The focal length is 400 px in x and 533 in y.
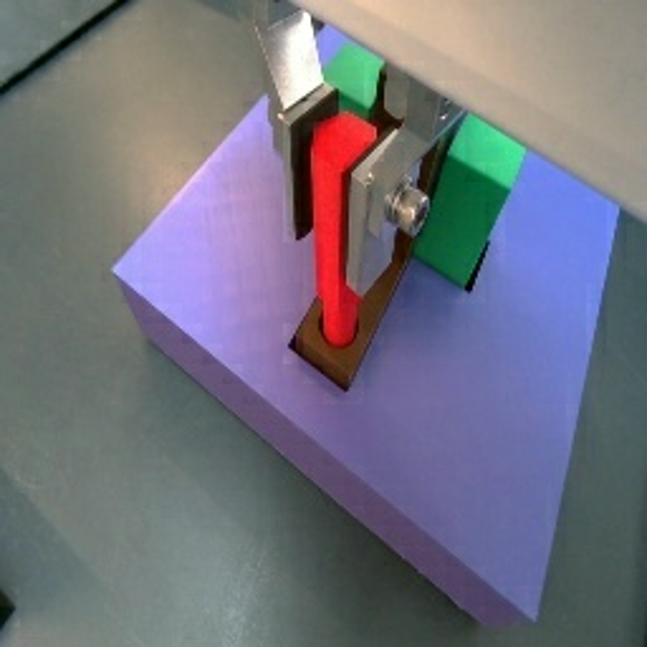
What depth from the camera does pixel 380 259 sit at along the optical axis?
0.14 m

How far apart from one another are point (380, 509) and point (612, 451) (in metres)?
0.16

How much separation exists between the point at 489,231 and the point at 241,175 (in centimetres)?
14.3

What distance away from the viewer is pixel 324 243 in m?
0.15

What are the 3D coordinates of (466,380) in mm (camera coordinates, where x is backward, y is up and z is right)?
(-193, -21, 73)

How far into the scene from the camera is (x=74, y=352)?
24.7 cm

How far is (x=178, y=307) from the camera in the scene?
0.20 m

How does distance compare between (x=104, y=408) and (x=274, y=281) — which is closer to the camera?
(x=274, y=281)

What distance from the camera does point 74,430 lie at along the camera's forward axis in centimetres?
22.8

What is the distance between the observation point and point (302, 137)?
130 millimetres

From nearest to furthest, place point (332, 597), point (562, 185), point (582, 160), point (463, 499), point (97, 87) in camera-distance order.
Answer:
1. point (582, 160)
2. point (463, 499)
3. point (332, 597)
4. point (562, 185)
5. point (97, 87)

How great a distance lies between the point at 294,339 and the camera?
0.20 meters

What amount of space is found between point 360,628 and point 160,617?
9.9cm

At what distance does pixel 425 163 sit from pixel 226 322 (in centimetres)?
11.0

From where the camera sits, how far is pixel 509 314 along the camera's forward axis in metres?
0.21

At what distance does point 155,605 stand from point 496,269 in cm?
22.5

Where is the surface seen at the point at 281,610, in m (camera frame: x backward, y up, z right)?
(-0.198, -0.109, -0.017)

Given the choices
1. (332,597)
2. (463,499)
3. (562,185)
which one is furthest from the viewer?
(562,185)

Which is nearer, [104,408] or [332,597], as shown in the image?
[332,597]

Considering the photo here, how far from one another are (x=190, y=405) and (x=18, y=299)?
0.440 feet

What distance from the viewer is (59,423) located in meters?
0.23

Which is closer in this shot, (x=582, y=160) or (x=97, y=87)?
(x=582, y=160)

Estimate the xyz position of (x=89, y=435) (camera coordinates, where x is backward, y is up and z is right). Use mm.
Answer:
(-227, -49, -132)
